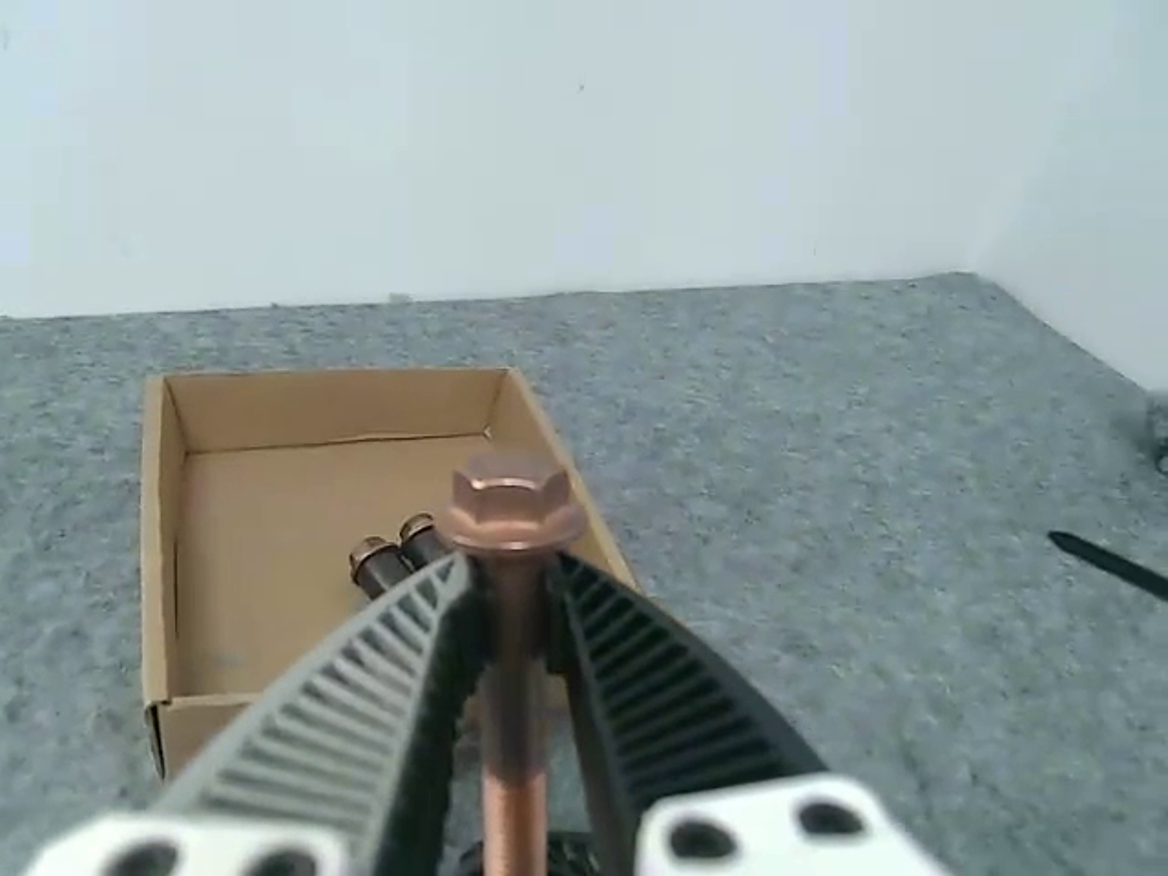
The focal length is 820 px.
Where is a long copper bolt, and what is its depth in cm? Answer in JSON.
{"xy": [513, 511], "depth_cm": 11.3}
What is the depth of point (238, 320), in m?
0.420
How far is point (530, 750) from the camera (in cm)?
12.5
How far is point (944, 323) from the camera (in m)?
0.611
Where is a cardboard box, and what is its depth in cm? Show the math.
Pixel: (269, 469)
Opposite edges: (143, 585), (543, 416)
Apparent size = √((543 - 143)² + (585 - 416)²) = 434 px
Actual size ≈ 16.2 cm
Depth = focal length · actual size / apparent size = 820 · 16.2 / 434 = 30.6 cm
